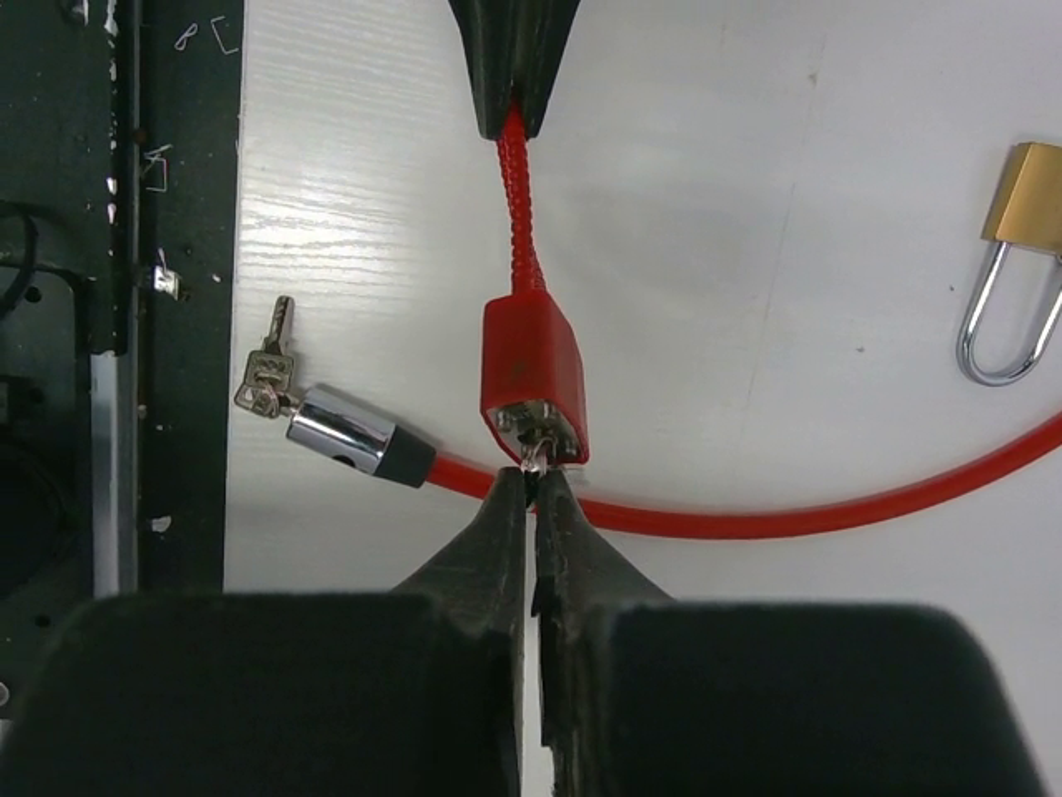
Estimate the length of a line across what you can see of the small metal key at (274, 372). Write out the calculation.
Actual size ≈ 4.4 cm
Edge pixels: (260, 416), (293, 316)
Size in pixels = sqrt((293 - 260)^2 + (416 - 316)^2) = 105 px
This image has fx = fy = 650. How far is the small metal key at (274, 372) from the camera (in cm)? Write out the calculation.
Distance from the camera = focal length * actual size / size in pixels = 650 * 4.4 / 105 = 27.2 cm
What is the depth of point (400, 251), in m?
0.275
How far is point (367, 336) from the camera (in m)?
0.281
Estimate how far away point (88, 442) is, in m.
0.271
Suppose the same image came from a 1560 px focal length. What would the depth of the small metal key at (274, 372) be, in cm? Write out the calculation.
Distance from the camera = focal length * actual size / size in pixels = 1560 * 4.4 / 105 = 65.4 cm
